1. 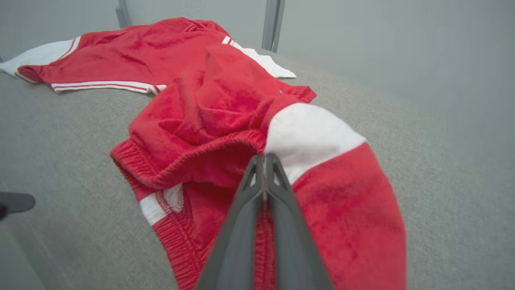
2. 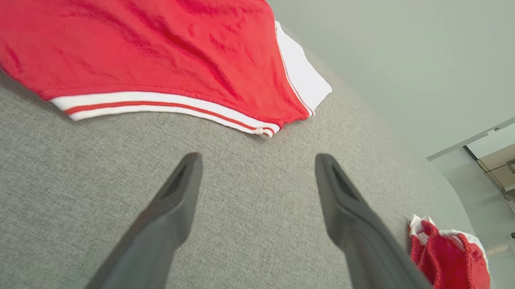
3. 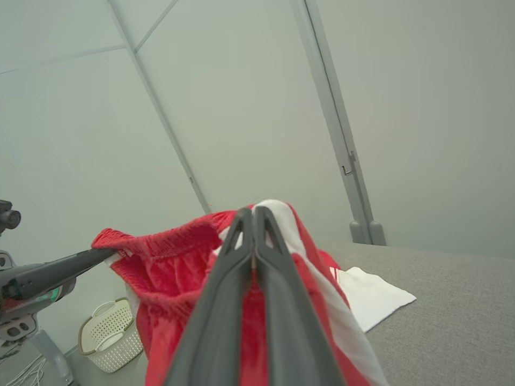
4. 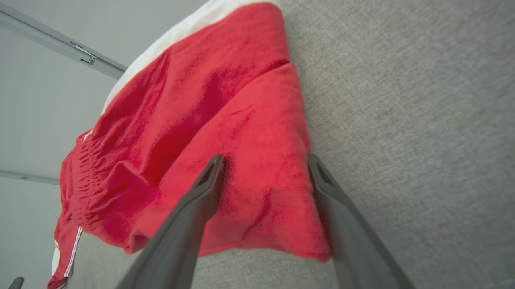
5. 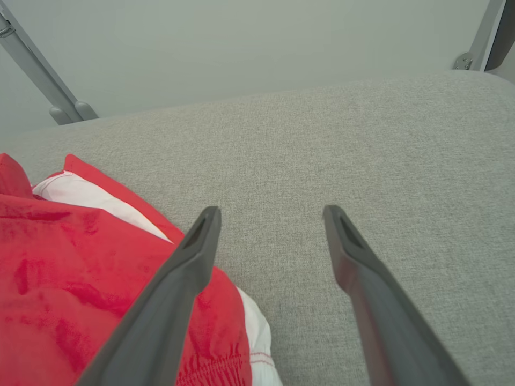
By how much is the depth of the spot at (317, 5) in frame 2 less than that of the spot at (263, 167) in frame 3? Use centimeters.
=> 34.0 centimetres
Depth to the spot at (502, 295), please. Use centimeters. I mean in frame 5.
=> 15.6 centimetres
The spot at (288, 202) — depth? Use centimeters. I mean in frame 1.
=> 7.3 centimetres
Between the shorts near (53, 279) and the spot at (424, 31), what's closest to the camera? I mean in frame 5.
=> the shorts near (53, 279)
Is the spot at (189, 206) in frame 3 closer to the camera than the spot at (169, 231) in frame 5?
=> no
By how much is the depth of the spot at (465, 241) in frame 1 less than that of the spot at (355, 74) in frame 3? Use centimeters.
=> 50.0 centimetres
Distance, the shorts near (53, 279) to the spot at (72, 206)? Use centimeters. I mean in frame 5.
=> 5.4 centimetres
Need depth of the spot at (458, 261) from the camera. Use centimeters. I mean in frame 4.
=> 7.2 centimetres
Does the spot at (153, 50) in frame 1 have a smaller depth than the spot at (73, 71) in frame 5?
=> yes
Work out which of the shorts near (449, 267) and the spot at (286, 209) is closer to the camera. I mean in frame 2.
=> the spot at (286, 209)
